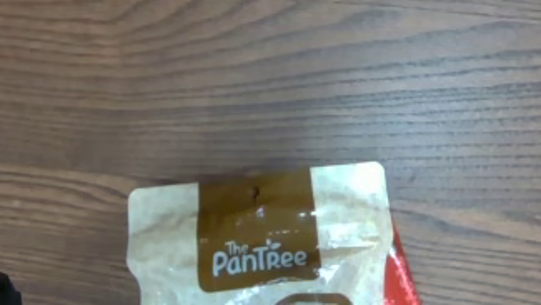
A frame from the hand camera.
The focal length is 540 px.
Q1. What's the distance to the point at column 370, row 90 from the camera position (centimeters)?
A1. Approx. 34 cm

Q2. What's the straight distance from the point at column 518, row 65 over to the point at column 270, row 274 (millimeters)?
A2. Approx. 198 mm

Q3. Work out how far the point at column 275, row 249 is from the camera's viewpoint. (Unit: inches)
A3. Approx. 12 in

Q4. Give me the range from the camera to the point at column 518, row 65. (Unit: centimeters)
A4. Approx. 33 cm

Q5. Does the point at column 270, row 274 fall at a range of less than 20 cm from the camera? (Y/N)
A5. N

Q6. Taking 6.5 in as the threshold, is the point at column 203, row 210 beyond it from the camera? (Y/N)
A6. Y

